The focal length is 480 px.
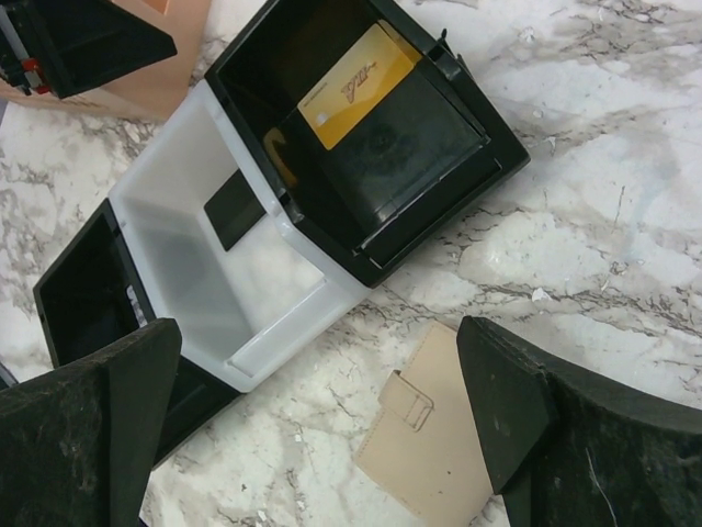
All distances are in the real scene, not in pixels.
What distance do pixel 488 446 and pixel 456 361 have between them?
150 millimetres

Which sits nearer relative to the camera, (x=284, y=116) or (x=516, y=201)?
(x=516, y=201)

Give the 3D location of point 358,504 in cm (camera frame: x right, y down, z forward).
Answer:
(0.5, 16.0, 31.3)

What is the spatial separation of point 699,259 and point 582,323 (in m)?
0.06

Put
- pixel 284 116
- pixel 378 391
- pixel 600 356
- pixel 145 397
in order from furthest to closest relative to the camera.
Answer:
pixel 284 116 → pixel 378 391 → pixel 600 356 → pixel 145 397

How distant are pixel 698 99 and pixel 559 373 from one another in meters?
0.23

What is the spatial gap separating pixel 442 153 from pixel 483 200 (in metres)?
0.04

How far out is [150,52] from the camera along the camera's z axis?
0.31m

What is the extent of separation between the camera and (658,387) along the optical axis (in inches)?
9.50

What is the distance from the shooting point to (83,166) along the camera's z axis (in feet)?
1.72

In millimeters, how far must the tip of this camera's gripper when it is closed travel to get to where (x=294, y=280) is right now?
215

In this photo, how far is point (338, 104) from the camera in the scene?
356mm

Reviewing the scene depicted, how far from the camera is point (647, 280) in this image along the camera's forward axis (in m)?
0.25

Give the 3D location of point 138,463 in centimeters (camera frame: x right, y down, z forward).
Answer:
(-5.2, 4.9, 11.5)

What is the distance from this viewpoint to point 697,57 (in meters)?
0.25

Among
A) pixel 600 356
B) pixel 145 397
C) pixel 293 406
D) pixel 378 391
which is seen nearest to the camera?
pixel 145 397

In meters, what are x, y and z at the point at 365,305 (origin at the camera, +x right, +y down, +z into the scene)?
(0.010, 0.029, 0.329)

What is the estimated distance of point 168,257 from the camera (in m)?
0.35

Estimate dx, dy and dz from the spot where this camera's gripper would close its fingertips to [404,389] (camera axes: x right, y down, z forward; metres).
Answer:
(0.041, 0.055, 0.134)

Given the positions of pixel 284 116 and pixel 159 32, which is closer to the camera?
pixel 159 32

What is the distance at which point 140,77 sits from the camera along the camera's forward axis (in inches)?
16.10

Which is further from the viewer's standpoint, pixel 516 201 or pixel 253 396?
pixel 253 396

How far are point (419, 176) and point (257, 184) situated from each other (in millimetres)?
107

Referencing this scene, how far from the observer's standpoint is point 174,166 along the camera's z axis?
361mm

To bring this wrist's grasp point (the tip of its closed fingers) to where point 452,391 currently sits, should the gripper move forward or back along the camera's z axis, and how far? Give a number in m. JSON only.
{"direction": "forward", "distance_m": 0.121}

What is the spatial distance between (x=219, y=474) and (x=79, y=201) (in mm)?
342

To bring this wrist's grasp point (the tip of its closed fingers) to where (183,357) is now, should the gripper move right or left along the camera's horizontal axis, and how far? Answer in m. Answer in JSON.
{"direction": "left", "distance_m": 0.101}
